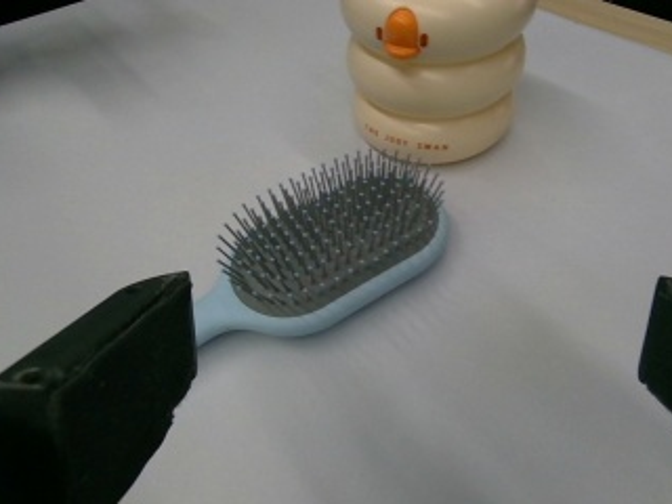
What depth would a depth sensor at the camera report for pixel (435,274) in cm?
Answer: Roughly 22.9 cm
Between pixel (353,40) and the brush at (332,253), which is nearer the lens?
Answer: The brush at (332,253)
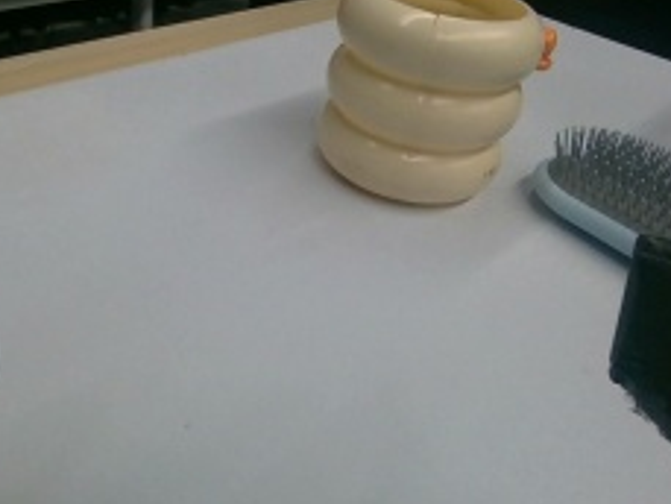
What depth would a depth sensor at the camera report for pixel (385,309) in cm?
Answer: Roughly 28.1 cm
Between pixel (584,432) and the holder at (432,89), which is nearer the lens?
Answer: Pixel (584,432)
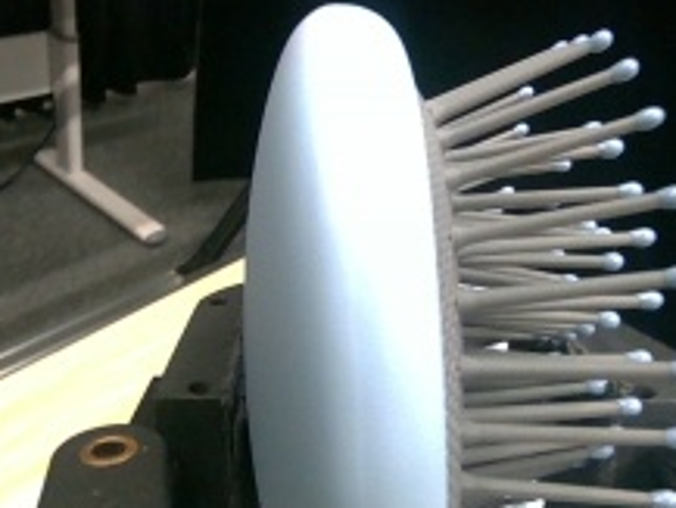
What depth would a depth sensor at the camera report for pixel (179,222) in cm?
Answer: Roughly 175.4 cm
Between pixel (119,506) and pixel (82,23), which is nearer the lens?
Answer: Pixel (119,506)
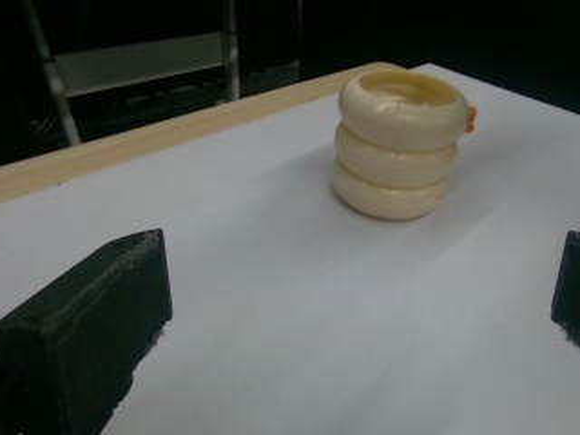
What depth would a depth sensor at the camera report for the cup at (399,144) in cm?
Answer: Roughly 27.8 cm
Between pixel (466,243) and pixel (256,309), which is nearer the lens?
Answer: Pixel (256,309)
